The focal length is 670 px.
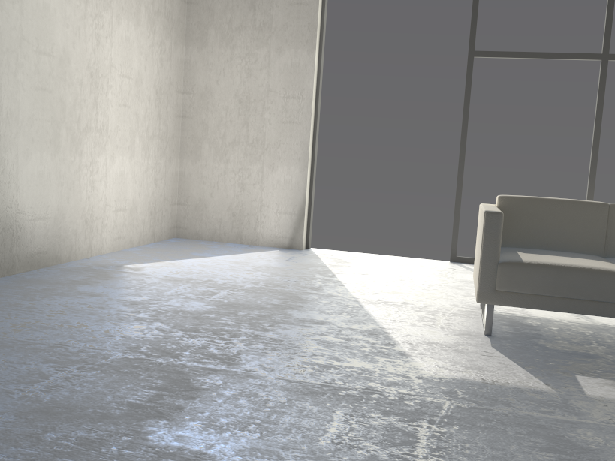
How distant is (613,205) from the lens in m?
3.57

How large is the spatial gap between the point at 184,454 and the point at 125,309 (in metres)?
1.61

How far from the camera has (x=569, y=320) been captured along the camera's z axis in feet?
12.0

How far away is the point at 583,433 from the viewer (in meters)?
2.05

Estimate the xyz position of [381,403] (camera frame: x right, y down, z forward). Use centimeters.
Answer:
(24, 56, 218)

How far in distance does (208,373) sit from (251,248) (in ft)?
11.0

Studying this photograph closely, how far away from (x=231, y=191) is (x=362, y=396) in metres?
3.87

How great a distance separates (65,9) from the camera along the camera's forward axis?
4.11 metres

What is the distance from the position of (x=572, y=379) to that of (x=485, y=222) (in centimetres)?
84

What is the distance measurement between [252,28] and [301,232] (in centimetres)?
181

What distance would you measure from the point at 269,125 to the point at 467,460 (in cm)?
433

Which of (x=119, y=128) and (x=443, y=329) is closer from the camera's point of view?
(x=443, y=329)

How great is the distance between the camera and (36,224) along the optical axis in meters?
4.02

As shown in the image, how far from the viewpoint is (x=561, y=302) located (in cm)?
310

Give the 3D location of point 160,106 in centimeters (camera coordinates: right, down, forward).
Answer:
(-123, -104, 552)

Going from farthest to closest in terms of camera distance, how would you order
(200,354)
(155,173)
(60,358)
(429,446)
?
(155,173) → (200,354) → (60,358) → (429,446)

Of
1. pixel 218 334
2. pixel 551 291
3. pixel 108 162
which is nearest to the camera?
pixel 218 334

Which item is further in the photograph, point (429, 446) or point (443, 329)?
point (443, 329)

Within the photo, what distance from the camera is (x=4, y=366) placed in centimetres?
226

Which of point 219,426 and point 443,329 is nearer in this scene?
point 219,426

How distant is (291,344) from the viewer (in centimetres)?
279

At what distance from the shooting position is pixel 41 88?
3.95 metres

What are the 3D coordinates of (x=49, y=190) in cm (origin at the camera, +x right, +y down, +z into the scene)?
(-161, -25, 411)
